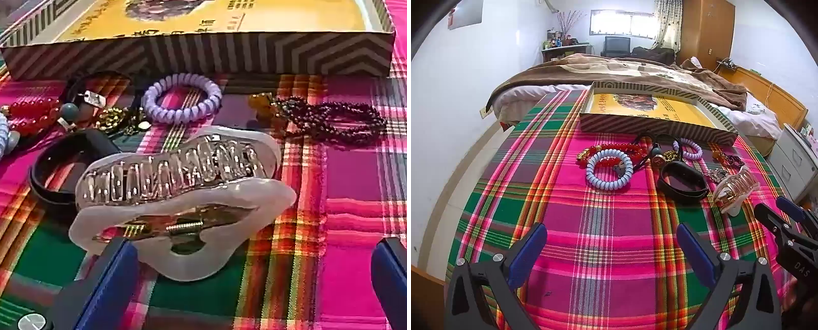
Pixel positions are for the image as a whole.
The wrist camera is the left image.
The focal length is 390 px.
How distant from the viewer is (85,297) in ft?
0.285

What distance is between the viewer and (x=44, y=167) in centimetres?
22.2

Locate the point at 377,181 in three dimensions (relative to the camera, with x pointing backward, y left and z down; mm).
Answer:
(-185, -88, 9)

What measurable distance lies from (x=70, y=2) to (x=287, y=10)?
0.246m

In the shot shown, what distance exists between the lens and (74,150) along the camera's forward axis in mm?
234

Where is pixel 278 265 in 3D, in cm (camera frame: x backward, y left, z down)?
(-16.1, -3.1, 4.4)

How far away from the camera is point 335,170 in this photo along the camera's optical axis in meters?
0.196

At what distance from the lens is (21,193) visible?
0.218m

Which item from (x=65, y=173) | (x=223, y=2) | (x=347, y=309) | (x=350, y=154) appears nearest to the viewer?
(x=347, y=309)

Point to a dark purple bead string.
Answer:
[331,119]

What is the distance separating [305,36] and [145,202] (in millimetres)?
165

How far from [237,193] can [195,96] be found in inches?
5.46

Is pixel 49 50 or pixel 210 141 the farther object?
pixel 49 50

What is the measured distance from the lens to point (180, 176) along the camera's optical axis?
0.475 feet

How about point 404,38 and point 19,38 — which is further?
point 19,38

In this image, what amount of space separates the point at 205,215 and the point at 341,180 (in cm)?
7.9

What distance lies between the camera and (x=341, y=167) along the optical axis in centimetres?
19.7

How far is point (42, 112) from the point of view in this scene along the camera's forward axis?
0.901 ft
